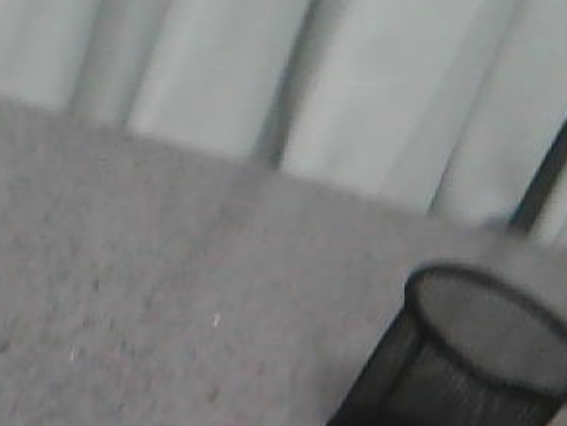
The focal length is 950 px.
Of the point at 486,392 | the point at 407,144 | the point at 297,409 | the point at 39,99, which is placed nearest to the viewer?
the point at 486,392

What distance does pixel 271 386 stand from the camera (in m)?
0.464

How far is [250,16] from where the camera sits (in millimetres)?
604

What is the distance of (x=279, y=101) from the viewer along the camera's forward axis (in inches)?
26.84

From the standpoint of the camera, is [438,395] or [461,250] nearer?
[438,395]

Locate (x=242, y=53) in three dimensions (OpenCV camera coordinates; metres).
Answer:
(-0.026, -0.102, 0.619)

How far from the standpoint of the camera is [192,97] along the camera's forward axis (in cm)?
62.7

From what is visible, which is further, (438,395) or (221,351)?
(221,351)

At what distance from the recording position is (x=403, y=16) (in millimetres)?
635

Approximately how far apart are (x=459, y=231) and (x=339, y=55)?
0.168 m

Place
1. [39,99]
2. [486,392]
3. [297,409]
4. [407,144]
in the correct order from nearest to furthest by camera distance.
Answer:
[486,392]
[297,409]
[39,99]
[407,144]

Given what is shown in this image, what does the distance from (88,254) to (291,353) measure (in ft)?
0.384

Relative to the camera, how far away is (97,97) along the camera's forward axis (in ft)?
2.064

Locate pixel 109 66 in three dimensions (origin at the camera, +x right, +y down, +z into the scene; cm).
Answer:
(-11.2, -9.4, 62.2)

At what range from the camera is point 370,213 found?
676 millimetres

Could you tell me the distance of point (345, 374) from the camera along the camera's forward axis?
0.498 m

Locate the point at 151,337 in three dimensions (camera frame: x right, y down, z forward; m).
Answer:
(-0.063, 0.060, 0.457)

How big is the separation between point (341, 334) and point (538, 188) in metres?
0.338

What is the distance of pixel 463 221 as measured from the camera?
2.412 feet

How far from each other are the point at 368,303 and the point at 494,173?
256 millimetres

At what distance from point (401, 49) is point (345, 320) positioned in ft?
0.668

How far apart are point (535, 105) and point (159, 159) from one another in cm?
30.9

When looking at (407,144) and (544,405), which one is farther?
(407,144)
